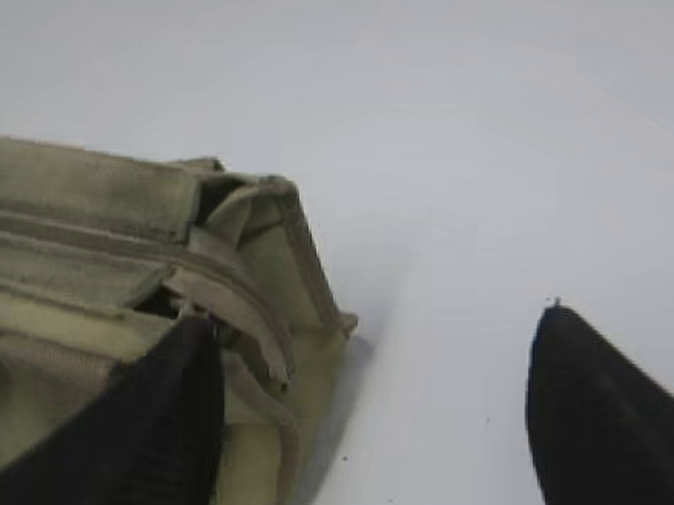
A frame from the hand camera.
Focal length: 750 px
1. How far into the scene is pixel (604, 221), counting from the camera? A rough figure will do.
It's roughly 18 inches from the lens.
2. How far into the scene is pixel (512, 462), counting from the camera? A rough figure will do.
It's roughly 15 inches from the lens.
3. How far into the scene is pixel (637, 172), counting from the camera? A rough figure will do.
It's roughly 19 inches from the lens.
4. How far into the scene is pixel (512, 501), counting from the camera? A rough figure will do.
It's roughly 14 inches from the lens.
